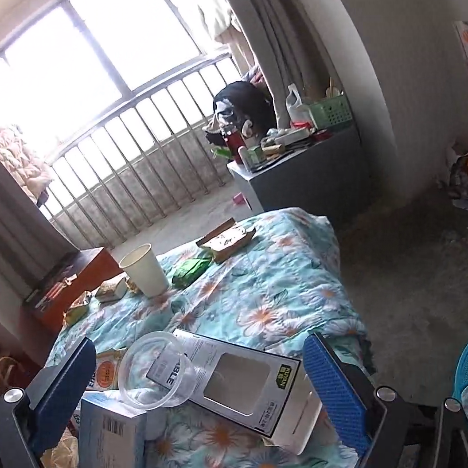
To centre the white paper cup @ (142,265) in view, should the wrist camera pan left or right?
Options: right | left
left

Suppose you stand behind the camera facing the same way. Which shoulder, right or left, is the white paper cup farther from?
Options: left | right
right

